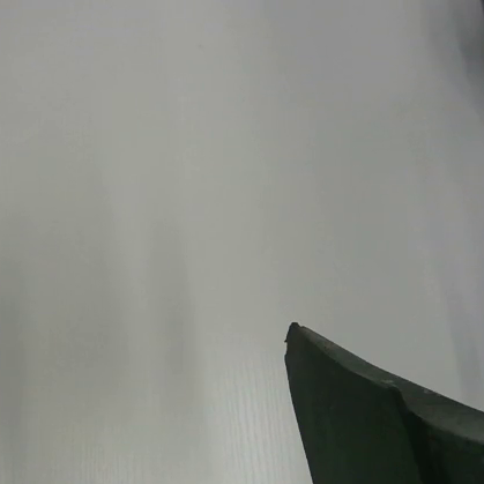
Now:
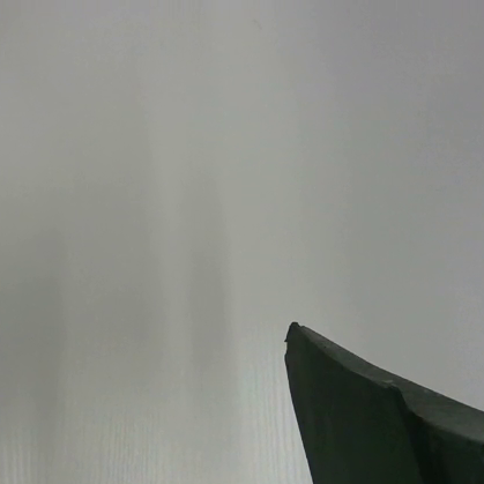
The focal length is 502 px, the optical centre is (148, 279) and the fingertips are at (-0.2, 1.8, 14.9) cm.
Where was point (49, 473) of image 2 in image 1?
[22, 477]
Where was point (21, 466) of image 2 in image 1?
out of view
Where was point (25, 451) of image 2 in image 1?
out of view
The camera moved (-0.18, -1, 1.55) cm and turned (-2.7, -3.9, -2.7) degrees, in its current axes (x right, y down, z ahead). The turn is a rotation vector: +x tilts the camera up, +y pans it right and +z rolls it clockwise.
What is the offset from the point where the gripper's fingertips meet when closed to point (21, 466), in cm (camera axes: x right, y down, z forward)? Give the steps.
Match in image 1: out of view, so can't triangulate
Depth by eye: about 25.6 cm
Right of the camera = (x - centre x) * depth / focal length = (21 - 148) * 25.6 / 502 = -6.5 cm
Down from the camera = (y - centre y) * depth / focal length = (466 - 279) * 25.6 / 502 = 9.5 cm
Offset = (right, down, depth) - fingertips = (-6.5, 9.5, 25.6) - (-0.2, 1.8, 14.9) = (-6.3, 7.7, 10.7) cm
Between the fingers? no
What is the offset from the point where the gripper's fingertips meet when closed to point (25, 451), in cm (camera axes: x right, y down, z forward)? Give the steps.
Match in image 1: out of view, so can't triangulate
Depth by eye: about 25.8 cm
Right of the camera = (x - centre x) * depth / focal length = (25 - 148) * 25.8 / 502 = -6.3 cm
Down from the camera = (y - centre y) * depth / focal length = (451 - 279) * 25.8 / 502 = 8.8 cm
Offset = (right, down, depth) - fingertips = (-6.3, 8.8, 25.8) - (-0.2, 1.8, 14.9) = (-6.1, 7.0, 10.9) cm
Between the fingers? no
